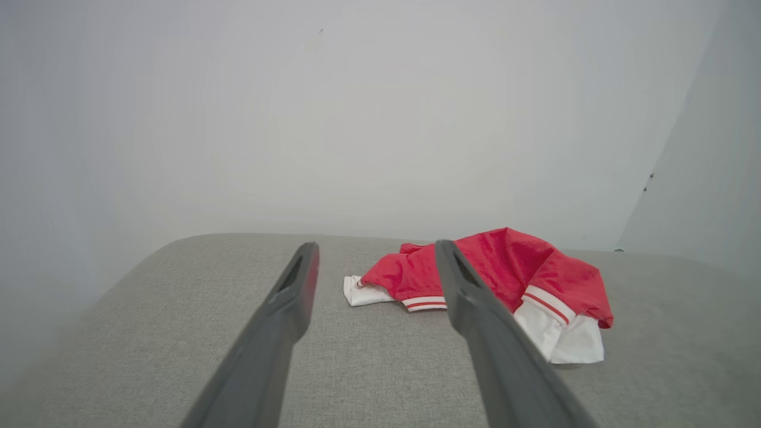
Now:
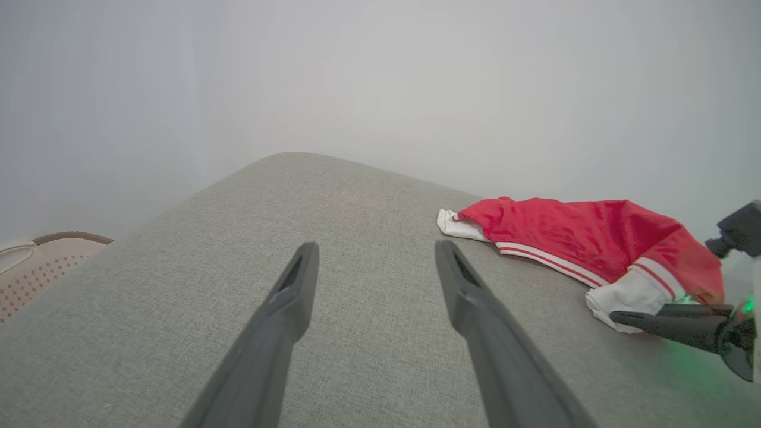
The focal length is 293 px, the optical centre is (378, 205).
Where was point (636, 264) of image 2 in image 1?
[526, 293]
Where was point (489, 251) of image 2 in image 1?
[398, 312]
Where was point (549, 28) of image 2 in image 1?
[412, 73]
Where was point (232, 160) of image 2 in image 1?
[120, 256]
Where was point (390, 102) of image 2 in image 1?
[283, 164]
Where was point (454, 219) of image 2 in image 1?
[358, 285]
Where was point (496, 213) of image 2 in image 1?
[395, 270]
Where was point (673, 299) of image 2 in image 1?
[567, 323]
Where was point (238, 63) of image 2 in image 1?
[103, 152]
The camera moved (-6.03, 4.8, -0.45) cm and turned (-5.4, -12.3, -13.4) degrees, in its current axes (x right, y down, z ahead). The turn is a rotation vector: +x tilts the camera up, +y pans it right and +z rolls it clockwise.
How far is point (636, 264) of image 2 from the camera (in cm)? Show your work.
Same point in image 1: (526, 293)
Lens distortion: too large to triangulate
Estimated depth: about 27.8 cm
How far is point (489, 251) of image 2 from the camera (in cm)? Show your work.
Same point in image 1: (398, 312)
Lens distortion: small
Corrected for the turn = (398, 312) rotated by (5.4, 12.3, 13.4) degrees = (438, 293)
Shift in x = 438 - 489 = -51 px
Pixels from centre = 438 - 378 = 60 px
Depth = (focal length * move right - pixels from centre * move ahead) / shift = (293 * (-6.03) - 60 * (-0.45)) / (-51) = (-1766.79 - (-27)) / (-51) = -1739.79 / (-51) = 34.1 cm
